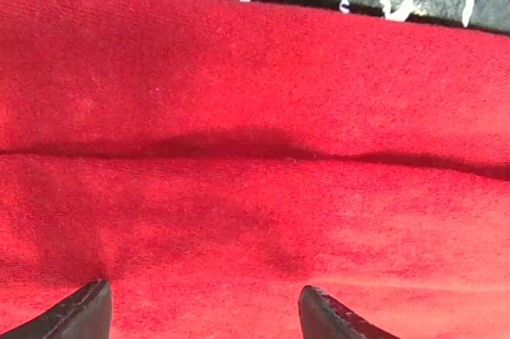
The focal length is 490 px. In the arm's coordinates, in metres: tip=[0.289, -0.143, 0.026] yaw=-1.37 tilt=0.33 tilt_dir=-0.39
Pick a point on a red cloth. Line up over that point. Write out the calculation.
Red cloth: pixel (35, 127)
Going straight down, the gripper lands at: (200, 277)
Gap right in the picture ≈ -0.041 m
Gap up in the picture ≈ 0.053 m
Picture right, in the arm's axes = (cos(yaw), sin(yaw)) = (cos(-1.37), sin(-1.37)) = (0.199, -0.980)
Picture up, in the arm's axes = (-sin(yaw), cos(yaw)) = (0.980, 0.199)
Move = gap right * picture right + gap up * picture up = -0.041 * (0.199, -0.980) + 0.053 * (0.980, 0.199) = (0.044, 0.051) m
Target = tip + move = (0.289, -0.143) + (0.044, 0.051) = (0.333, -0.092) m
Distance to move = sqrt(0.044^2 + 0.051^2) = 0.067 m
Lined up to begin with (within 0.02 m)? 0.067 >= 0.02, so no
